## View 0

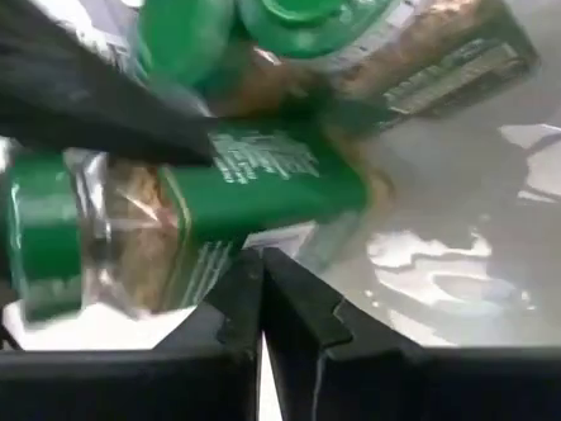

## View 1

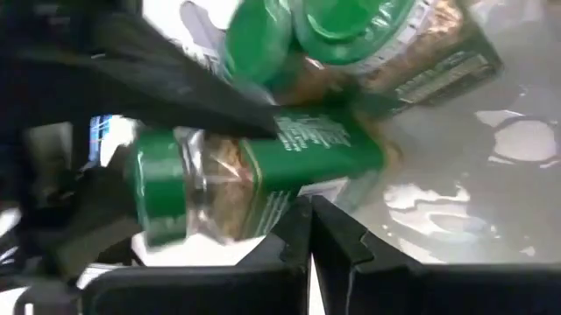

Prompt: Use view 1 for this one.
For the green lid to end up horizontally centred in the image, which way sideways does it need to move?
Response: Right.

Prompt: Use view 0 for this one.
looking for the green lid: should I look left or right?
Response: Left.

